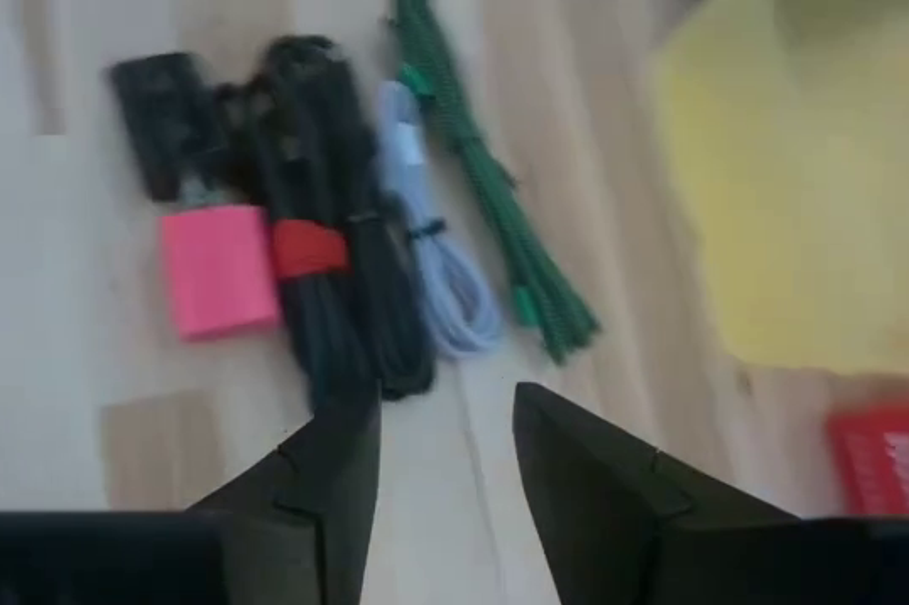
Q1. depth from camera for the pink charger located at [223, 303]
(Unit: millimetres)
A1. 171 mm

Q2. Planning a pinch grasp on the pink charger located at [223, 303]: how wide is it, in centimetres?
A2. 3.2 cm

